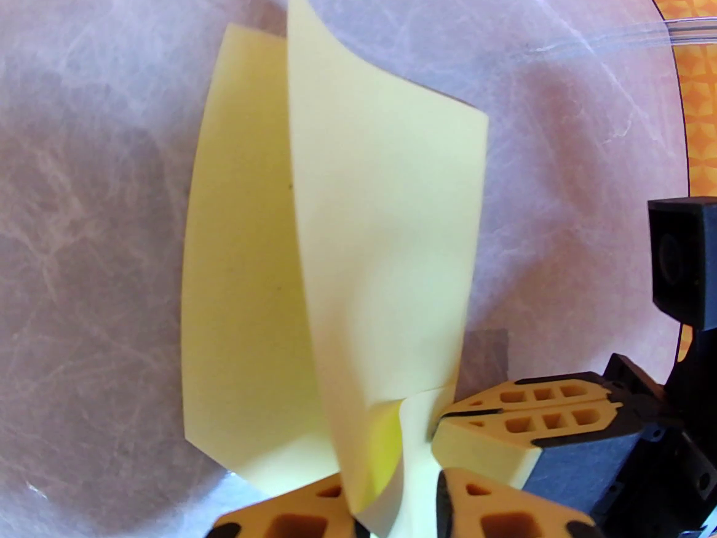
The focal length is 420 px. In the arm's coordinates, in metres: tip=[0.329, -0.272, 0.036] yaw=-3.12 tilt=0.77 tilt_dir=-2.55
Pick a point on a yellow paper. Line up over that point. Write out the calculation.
Yellow paper: at (389, 155)
Going straight down, the gripper lands at: (313, 427)
Offset right in the picture ≈ 0.023 m
Offset up in the picture ≈ 0.078 m
Picture right, in the arm's axes = (cos(yaw), sin(yaw)) = (cos(-3.12), sin(-3.12)) = (-1.000, -0.022)
Picture up, in the arm's axes = (-sin(yaw), cos(yaw)) = (0.022, -1.000)
Move = offset right * picture right + offset up * picture up = 0.023 * (-1.000, -0.022) + 0.078 * (0.022, -1.000) = (-0.021, -0.079) m
Goal = tip + move = (0.329, -0.272) + (-0.021, -0.079) = (0.308, -0.351) m
Distance to move = sqrt((-0.021)^2 + (-0.079)^2) = 0.082 m
Lined up to begin with (within 0.02 m)? 0.082 >= 0.02, so no
